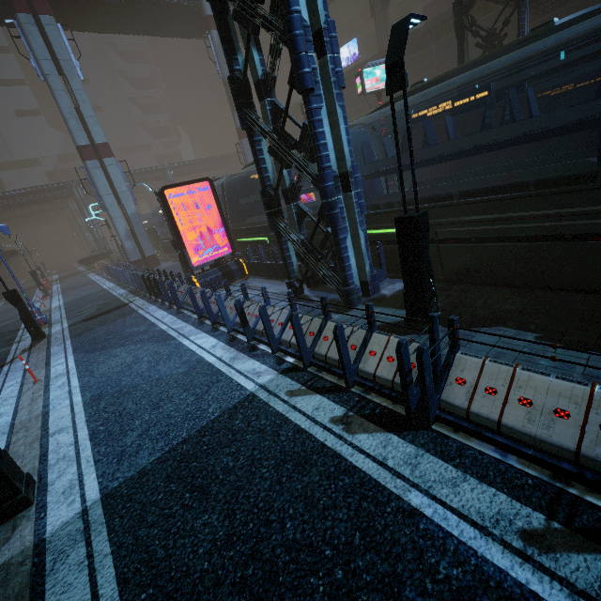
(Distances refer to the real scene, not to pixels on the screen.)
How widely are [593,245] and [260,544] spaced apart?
26.0ft

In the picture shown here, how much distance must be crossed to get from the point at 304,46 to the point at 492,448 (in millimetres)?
7934

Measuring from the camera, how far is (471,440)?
387cm

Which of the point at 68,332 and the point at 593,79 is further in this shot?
the point at 68,332

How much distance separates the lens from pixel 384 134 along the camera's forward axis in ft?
69.6

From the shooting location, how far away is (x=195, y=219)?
2381 centimetres

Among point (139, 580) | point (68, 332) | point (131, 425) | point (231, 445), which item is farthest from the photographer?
point (68, 332)

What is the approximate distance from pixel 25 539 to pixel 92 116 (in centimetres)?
2773

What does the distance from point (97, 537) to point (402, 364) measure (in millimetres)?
4676

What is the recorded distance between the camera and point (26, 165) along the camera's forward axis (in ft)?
232

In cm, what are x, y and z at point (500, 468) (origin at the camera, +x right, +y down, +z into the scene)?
(233, 196, 351)

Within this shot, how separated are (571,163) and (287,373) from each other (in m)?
7.07

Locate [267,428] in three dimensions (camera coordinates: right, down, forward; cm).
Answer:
(-56, 215, 504)

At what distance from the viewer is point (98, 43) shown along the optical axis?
7375 centimetres

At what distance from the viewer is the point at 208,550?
3.47m

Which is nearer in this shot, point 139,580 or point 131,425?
point 139,580

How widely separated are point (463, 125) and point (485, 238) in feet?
30.8

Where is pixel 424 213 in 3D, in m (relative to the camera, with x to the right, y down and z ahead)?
(2.41, -1.68, 5.81)

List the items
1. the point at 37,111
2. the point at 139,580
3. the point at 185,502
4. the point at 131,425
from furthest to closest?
1. the point at 37,111
2. the point at 131,425
3. the point at 185,502
4. the point at 139,580

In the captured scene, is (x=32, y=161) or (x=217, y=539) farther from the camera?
(x=32, y=161)

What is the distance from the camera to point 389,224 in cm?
936

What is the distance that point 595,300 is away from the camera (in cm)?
605

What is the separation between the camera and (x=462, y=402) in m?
4.07
